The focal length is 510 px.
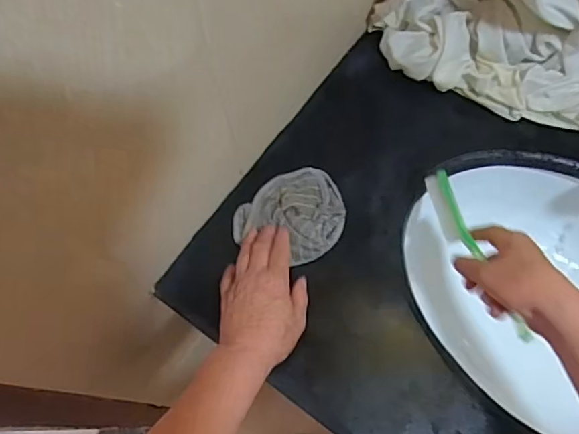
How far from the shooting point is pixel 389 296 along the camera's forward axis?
1.819ft

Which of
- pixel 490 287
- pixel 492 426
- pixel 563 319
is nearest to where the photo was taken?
pixel 563 319

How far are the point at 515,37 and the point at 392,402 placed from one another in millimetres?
417

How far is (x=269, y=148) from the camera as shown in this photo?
0.621 metres

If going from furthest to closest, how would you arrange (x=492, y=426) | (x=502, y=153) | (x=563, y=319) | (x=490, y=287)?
(x=502, y=153) → (x=492, y=426) → (x=490, y=287) → (x=563, y=319)

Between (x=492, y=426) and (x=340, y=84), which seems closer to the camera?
(x=492, y=426)

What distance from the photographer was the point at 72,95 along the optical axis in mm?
307

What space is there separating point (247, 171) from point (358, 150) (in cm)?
13.6

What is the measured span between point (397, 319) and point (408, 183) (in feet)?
0.514

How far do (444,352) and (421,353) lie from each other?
0.026 meters

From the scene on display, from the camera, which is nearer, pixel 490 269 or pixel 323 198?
pixel 490 269

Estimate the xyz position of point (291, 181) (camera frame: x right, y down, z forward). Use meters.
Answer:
(0.003, -0.041, 0.591)

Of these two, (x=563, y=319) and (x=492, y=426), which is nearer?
(x=563, y=319)

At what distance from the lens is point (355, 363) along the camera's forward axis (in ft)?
1.738

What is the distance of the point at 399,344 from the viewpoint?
0.536 m

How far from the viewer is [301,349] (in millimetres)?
529

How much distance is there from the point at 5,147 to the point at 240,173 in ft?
1.071

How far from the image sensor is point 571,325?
381 millimetres

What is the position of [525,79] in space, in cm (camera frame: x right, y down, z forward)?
(27.2, -15.9, 58.6)

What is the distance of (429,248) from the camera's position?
0.680m

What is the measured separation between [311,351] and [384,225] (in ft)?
0.534

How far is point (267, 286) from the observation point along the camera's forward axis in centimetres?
49.1

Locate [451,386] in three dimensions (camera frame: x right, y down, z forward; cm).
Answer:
(16.6, 17.3, 52.1)
